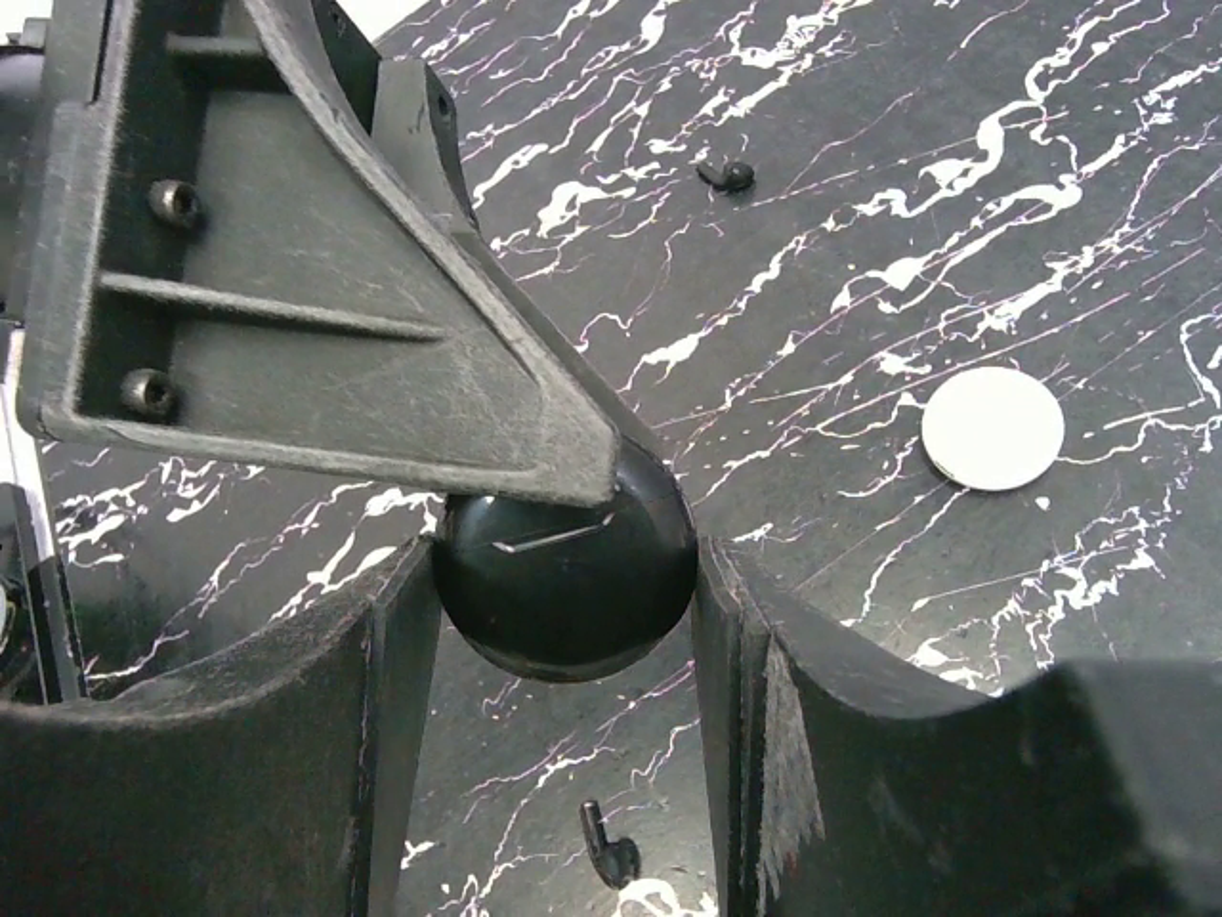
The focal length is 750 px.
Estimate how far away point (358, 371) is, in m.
0.119
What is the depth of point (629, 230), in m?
0.402
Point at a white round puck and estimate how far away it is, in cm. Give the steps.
Position in the image: (995, 421)
Edge pixels: (993, 367), (993, 490)
Size in pixels = 490 - 367 = 123 px
True size ≈ 4.9 cm
Depth = focal length × true size / size in pixels = 750 × 4.9 / 123 = 29.9 cm
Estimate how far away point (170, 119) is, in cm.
11.6
